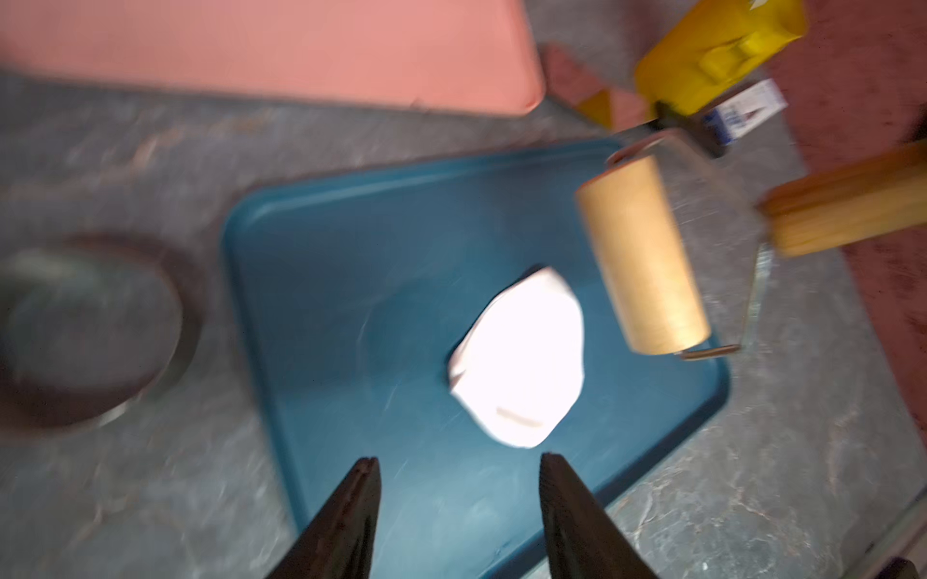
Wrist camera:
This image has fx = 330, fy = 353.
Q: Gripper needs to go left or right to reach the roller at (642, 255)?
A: right
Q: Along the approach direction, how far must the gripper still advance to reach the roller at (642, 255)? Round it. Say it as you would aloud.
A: four inches
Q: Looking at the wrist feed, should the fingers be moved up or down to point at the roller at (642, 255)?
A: up
